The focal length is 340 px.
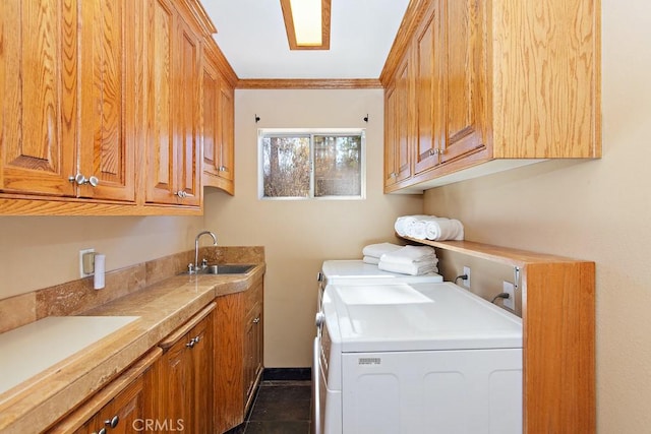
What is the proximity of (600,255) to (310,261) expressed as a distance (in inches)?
85.1

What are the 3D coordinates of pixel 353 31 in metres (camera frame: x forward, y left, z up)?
(2.13, -0.17, 1.16)

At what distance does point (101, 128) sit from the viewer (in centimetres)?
118

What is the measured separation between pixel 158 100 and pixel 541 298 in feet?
5.68

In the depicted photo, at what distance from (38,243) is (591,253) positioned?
196 cm

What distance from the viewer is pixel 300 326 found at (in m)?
2.96

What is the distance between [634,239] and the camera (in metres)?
0.96

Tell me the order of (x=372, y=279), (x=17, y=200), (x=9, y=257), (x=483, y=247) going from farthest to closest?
(x=372, y=279)
(x=483, y=247)
(x=9, y=257)
(x=17, y=200)

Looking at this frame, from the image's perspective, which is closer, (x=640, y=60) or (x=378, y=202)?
(x=640, y=60)

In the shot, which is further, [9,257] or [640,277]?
[9,257]

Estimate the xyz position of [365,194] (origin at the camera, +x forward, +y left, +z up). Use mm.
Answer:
(2984, -350, 195)

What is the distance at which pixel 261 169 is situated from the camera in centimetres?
303

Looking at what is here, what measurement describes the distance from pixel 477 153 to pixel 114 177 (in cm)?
131

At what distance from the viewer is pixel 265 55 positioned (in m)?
2.47

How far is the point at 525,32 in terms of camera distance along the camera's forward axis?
1060 mm

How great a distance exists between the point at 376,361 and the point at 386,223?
6.30 ft

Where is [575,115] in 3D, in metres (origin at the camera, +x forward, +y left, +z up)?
(1.07, -0.78, 0.32)

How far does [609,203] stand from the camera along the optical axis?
1.04 metres

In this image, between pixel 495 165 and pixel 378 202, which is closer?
pixel 495 165

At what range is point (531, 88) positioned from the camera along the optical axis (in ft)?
3.47

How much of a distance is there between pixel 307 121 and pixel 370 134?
0.56 m

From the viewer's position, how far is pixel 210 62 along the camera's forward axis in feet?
7.68

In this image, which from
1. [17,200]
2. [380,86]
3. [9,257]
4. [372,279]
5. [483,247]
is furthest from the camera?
[380,86]
